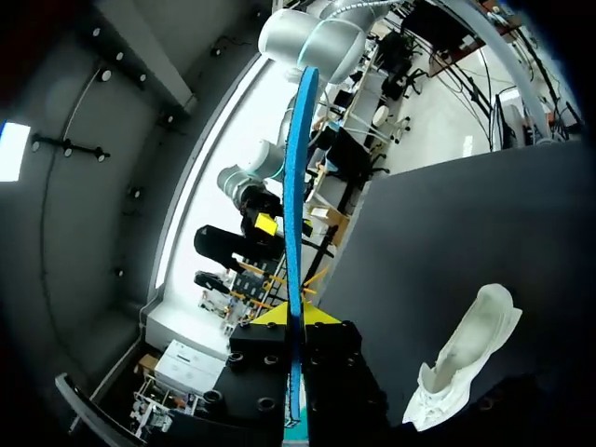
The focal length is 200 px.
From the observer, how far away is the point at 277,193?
10.206 feet

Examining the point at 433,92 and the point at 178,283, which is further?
the point at 178,283

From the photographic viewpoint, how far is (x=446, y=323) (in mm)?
277

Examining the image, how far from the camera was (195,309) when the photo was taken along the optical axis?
3.212m

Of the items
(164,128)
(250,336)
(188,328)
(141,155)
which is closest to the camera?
(250,336)

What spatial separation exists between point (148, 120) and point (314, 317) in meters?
3.185

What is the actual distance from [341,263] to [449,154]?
1.470 m

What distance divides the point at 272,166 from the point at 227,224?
9.088 feet

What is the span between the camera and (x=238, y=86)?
8.291ft

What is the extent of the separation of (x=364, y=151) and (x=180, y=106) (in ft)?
9.088

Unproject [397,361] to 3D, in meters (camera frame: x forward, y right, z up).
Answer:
(0.341, 0.238, -0.316)

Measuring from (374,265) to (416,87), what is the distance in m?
3.187

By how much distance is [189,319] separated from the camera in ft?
10.129

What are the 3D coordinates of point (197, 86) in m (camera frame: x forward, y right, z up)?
(2.381, -1.677, 2.422)

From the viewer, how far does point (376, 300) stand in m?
0.539

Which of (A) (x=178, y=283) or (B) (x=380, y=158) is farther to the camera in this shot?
(A) (x=178, y=283)

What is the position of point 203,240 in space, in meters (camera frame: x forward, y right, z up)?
(2.075, -1.063, -0.141)

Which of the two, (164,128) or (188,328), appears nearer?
(164,128)

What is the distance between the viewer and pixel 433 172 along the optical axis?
49.0 cm

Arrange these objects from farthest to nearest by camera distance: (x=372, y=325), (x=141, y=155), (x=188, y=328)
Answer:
(x=188, y=328) → (x=141, y=155) → (x=372, y=325)

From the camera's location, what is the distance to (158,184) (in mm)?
2546

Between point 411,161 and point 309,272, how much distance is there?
2.384 metres

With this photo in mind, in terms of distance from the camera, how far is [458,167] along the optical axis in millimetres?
384
